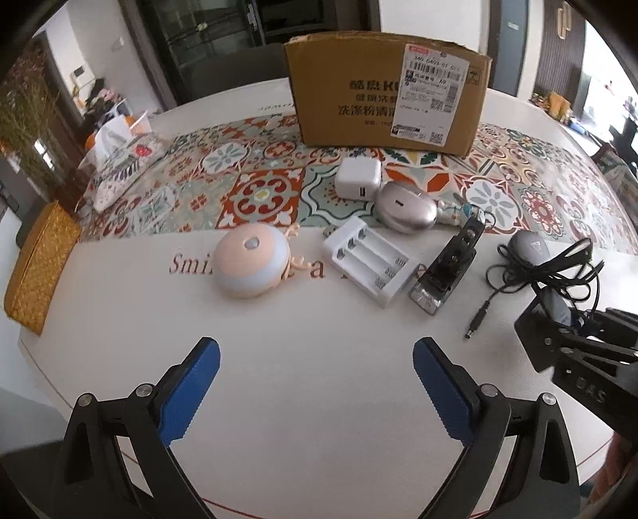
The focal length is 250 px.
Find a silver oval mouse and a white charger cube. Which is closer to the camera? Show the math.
Silver oval mouse: at (404, 206), depth ≈ 20.0 cm
White charger cube: at (357, 179), depth ≈ 22.4 cm
Comparison: 20.0 < 22.4
Closer to the camera: silver oval mouse
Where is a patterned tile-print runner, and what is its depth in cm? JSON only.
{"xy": [229, 175], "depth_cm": 30.5}
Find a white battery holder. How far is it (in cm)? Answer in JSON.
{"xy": [359, 253], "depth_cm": 21.0}
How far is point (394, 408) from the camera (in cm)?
14.9
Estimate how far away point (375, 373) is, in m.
0.163
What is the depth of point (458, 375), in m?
0.075
